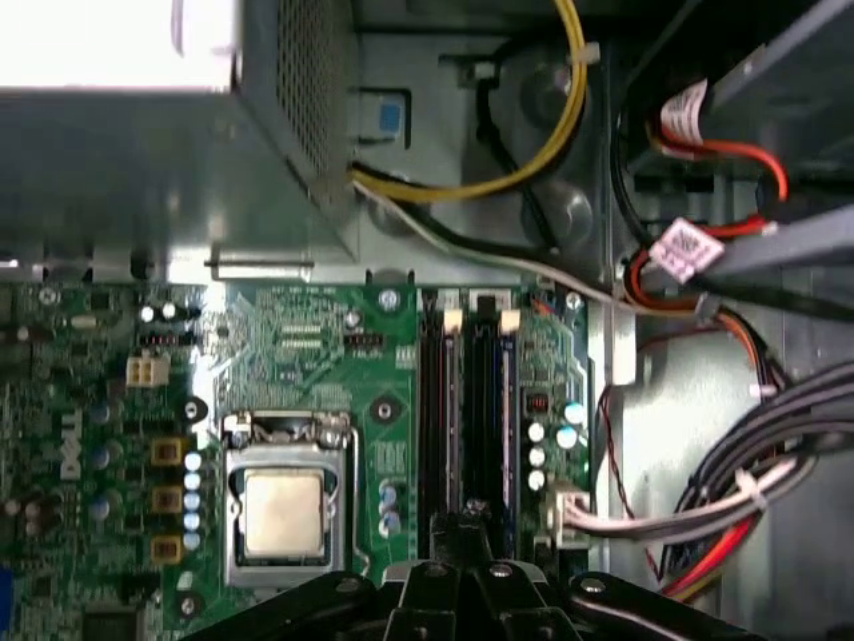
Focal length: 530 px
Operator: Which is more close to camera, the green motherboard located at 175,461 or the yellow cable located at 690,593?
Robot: Looks like the yellow cable.
